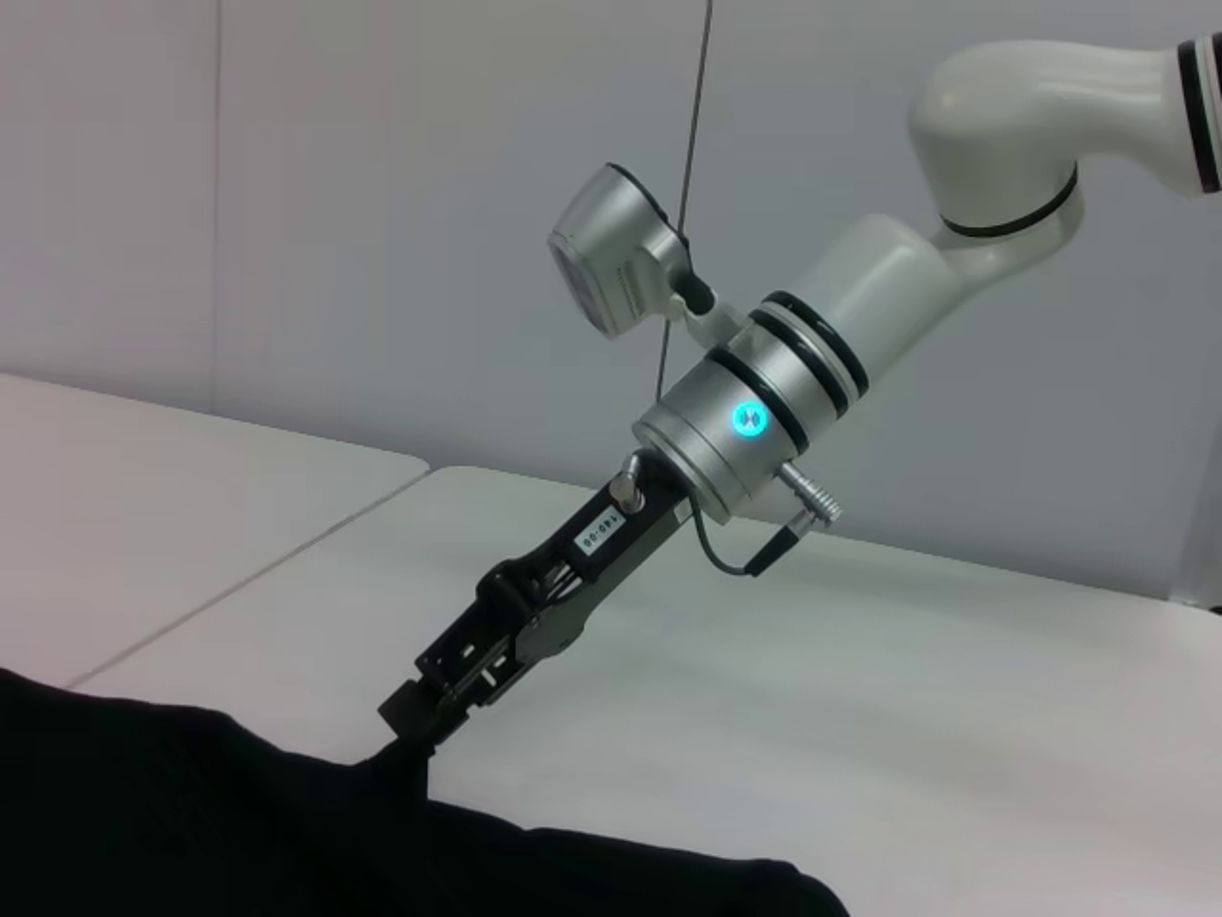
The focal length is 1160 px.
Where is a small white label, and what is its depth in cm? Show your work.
Position in the image: (604, 526)
Edge pixels: (580, 548), (619, 512)
Span in the image = sqrt((619 - 580)**2 + (548 - 512)**2) = 53 px
Physical span ~ 2.2 cm
Depth = focal length * physical span / span in the image = 1160 * 2.2 / 53 = 48.2 cm
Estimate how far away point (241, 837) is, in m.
0.43
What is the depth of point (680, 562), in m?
0.77
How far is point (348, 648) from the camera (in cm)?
59.9
